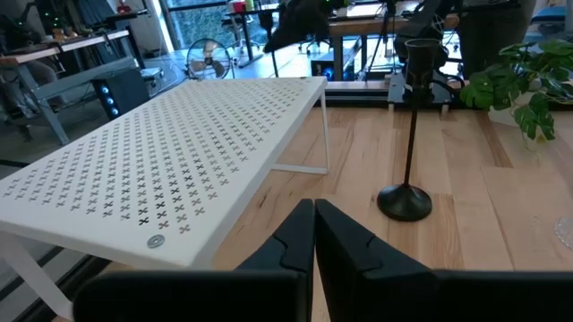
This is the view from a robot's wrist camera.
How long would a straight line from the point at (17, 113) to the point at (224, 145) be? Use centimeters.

approximately 420 cm

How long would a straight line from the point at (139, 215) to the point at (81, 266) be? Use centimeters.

approximately 24 cm

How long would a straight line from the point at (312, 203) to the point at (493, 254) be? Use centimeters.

approximately 32 cm

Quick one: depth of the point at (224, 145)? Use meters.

approximately 0.27 m

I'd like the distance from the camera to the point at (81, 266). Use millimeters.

approximately 350 mm

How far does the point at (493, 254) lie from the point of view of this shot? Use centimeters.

approximately 32 cm

